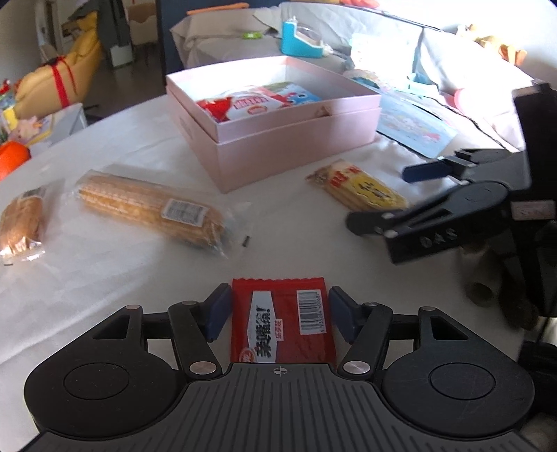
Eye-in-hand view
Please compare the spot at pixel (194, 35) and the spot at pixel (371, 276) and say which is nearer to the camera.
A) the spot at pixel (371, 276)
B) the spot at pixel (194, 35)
A
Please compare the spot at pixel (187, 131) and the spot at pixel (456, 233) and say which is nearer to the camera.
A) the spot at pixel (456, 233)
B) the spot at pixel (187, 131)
A
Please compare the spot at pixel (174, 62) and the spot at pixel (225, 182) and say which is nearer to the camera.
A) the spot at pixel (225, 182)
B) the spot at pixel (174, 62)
A
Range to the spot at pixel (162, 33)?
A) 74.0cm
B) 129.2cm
B
